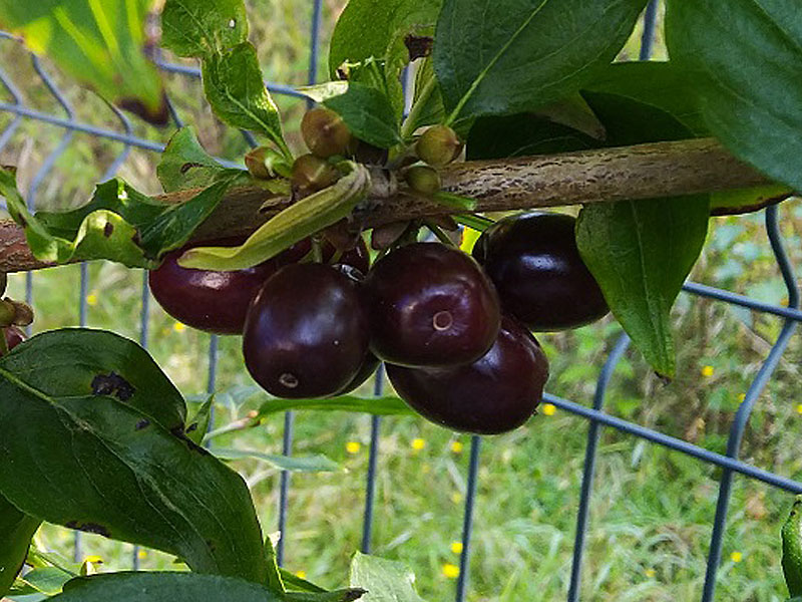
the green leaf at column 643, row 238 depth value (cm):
23.8
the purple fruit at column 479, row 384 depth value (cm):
23.7
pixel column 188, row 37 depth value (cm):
23.5
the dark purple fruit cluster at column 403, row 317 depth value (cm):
22.5
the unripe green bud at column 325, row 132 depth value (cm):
22.4
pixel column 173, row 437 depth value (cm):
25.2
